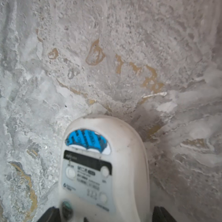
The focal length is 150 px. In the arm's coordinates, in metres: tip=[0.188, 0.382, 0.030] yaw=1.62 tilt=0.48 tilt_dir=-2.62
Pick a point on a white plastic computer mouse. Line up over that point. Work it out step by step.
White plastic computer mouse: pixel (105, 177)
Where the gripper would land: (108, 215)
Offset right in the picture ≈ 0.003 m
Offset up in the picture ≈ 0.028 m
Picture right, in the arm's axes = (cos(yaw), sin(yaw)) = (cos(1.62), sin(1.62)) = (-0.049, 0.999)
Picture up, in the arm's axes = (-sin(yaw), cos(yaw)) = (-0.999, -0.049)
Move = offset right × picture right + offset up × picture up = 0.003 × (-0.049, 0.999) + 0.028 × (-0.999, -0.049) = (-0.028, 0.002) m
New position = tip + move = (0.188, 0.382) + (-0.028, 0.002) = (0.160, 0.384) m
Distance to move = √((-0.028)² + 0.002²) = 0.028 m
Already lined up (within 0.02 m)? 0.028 ≥ 0.02, so no
